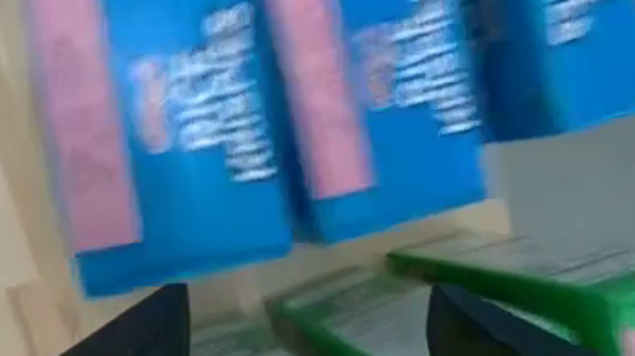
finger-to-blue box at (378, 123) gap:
4 cm
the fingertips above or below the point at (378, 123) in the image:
below
